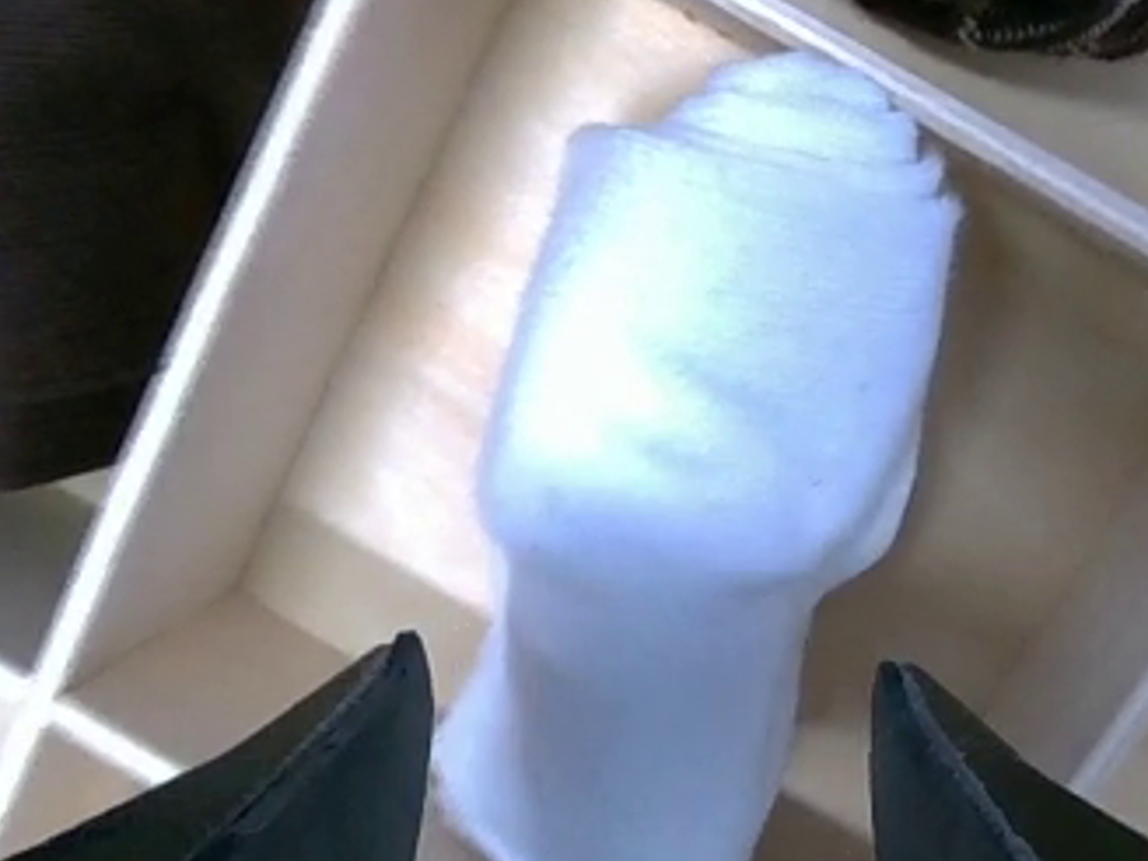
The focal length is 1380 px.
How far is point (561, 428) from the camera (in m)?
0.145
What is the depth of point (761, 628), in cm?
15.5
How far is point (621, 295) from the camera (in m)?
0.139
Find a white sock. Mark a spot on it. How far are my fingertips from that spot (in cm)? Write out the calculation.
Where the fingertips would meet: at (650, 686), depth ≈ 14.9 cm
White sock: at (705, 418), depth ≈ 14.1 cm
Ahead = object depth - fingertip depth = 14.1 - 14.9 = -0.8 cm
Right of the fingertips ≈ 0.6 cm
Down from the fingertips ≈ -2.8 cm
Total distance = sqrt(ahead^2 + right^2 + down^2) = sqrt((-0.8)^2 + 0.6^2 + (-2.8)^2) = 3.0 cm
